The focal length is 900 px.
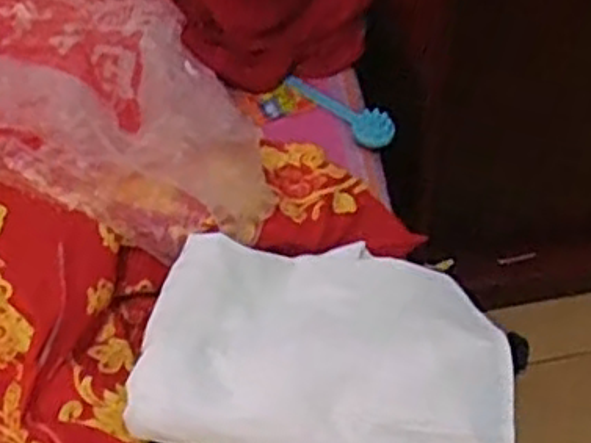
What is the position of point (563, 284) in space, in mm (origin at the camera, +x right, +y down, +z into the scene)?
(473, 111, 1574)

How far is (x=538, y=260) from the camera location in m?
1.522

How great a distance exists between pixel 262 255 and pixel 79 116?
24.4 centimetres

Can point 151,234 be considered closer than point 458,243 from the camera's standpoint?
Yes

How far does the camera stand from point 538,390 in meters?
1.491

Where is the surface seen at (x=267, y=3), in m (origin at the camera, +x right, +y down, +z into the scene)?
(-0.035, -0.273, 1.131)

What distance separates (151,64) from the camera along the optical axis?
0.967 meters

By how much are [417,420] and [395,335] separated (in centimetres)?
9.1

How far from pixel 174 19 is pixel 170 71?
6.3 centimetres

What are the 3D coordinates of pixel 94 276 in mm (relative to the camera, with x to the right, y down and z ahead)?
(-214, 59, 961)

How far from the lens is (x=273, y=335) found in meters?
0.899

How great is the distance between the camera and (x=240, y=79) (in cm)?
126.5

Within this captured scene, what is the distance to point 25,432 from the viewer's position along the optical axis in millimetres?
909

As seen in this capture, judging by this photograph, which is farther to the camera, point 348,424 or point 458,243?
point 458,243

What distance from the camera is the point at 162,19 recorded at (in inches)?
38.64

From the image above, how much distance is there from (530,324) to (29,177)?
954 millimetres

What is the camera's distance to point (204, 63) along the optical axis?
46.98 inches

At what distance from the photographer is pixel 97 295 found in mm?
967

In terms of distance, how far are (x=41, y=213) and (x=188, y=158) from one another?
165 millimetres

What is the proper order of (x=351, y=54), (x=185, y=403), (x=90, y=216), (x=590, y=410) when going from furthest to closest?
(x=590, y=410)
(x=351, y=54)
(x=90, y=216)
(x=185, y=403)

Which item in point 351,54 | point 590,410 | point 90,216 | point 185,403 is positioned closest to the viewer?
point 185,403

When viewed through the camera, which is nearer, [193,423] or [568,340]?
[193,423]

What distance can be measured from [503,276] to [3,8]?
931 millimetres
